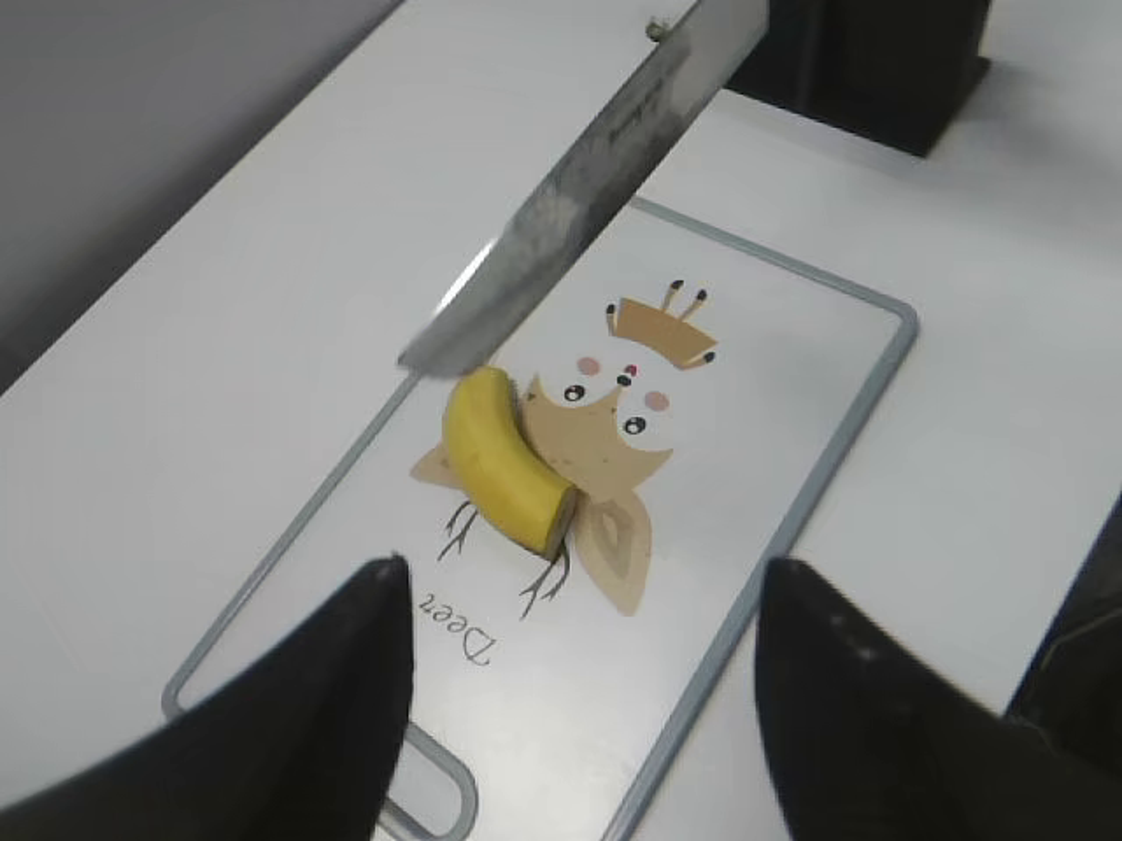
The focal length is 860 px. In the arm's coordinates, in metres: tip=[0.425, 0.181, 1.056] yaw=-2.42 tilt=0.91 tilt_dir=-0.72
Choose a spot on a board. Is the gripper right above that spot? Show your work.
Board: pixel (772, 438)
Spot straight below the gripper: (678, 818)
Error right in the image ≈ 0.054 m
Error up in the image ≈ 0.159 m
Image right, in the arm's axes = (cos(yaw), sin(yaw)) = (cos(-2.42), sin(-2.42)) = (-0.751, -0.661)
Image up, in the arm's axes = (-sin(yaw), cos(yaw)) = (0.661, -0.751)
Move = error right × image right + error up × image up = 0.054 × (-0.751, -0.661) + 0.159 × (0.661, -0.751) = (0.065, -0.155) m
Target = tip + move = (0.425, 0.181) + (0.065, -0.155) = (0.490, 0.026) m
Length of the move = √(0.065² + (-0.155)²) = 0.168 m
Lined up (within 0.02 m)? 0.168 ≥ 0.02, so no
